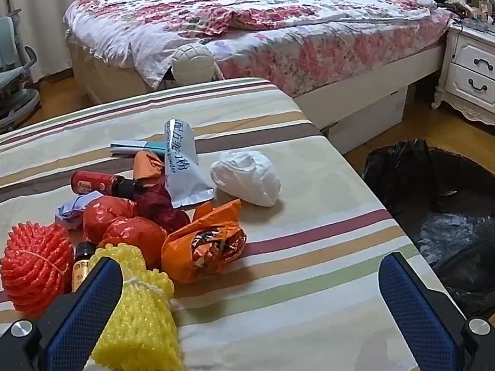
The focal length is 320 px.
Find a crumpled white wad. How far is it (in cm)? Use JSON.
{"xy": [248, 179], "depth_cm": 24.0}
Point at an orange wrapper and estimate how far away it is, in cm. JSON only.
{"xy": [205, 246], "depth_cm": 18.2}
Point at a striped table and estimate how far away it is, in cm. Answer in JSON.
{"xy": [271, 342], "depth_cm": 16.7}
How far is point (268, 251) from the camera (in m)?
0.222
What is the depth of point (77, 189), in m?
0.263
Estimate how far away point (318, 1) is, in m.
1.115
